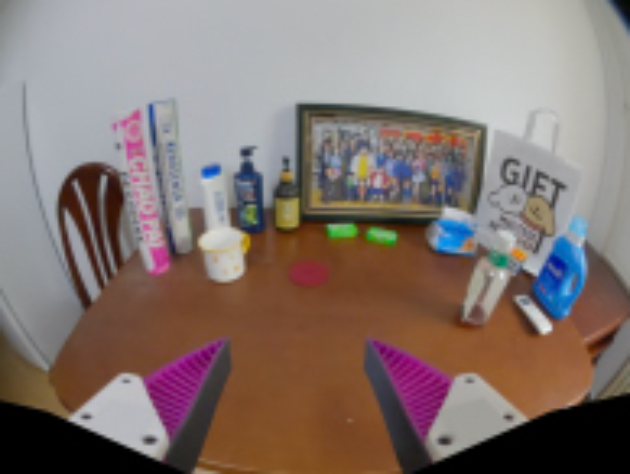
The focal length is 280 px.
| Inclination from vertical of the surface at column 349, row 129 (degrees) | 11 |
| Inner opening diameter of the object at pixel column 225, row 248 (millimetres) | 87 |
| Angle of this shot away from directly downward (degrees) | 59 |
